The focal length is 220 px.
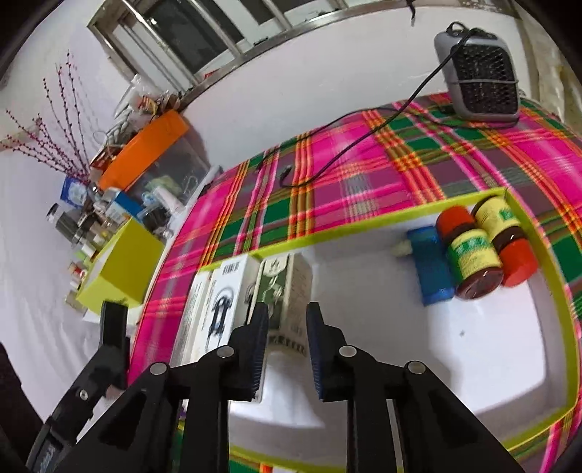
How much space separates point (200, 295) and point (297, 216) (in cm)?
13.0

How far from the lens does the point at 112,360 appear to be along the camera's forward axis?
0.292 feet

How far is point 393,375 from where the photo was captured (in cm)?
6.7

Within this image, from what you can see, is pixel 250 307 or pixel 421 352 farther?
pixel 250 307

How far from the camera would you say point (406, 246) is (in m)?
0.144

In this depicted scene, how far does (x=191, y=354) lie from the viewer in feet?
0.487

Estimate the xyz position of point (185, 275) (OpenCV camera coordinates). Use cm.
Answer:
(-14.9, 3.5, 29.7)

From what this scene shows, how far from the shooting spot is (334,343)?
0.283 ft

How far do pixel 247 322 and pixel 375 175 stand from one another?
196mm

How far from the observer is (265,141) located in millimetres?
557

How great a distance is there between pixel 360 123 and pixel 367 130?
3.6cm

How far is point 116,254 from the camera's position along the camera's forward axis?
30.7 cm

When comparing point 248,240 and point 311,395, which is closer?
point 311,395

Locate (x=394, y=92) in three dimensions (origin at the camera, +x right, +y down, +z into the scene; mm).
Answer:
(249, -376, 391)

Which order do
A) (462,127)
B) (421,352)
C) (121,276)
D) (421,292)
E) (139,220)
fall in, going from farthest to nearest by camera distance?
1. (139,220)
2. (121,276)
3. (462,127)
4. (421,292)
5. (421,352)

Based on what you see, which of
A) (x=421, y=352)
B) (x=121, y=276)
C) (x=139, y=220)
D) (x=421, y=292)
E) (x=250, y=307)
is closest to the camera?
(x=421, y=352)

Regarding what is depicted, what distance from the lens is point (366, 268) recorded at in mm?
159

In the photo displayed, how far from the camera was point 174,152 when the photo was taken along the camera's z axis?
0.481 m

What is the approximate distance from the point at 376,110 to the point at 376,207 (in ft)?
0.858

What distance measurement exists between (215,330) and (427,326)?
0.136 metres

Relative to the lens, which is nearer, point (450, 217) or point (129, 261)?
point (450, 217)

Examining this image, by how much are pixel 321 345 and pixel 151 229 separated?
53.7 centimetres

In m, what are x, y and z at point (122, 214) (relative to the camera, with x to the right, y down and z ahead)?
(-0.444, -0.097, 0.469)
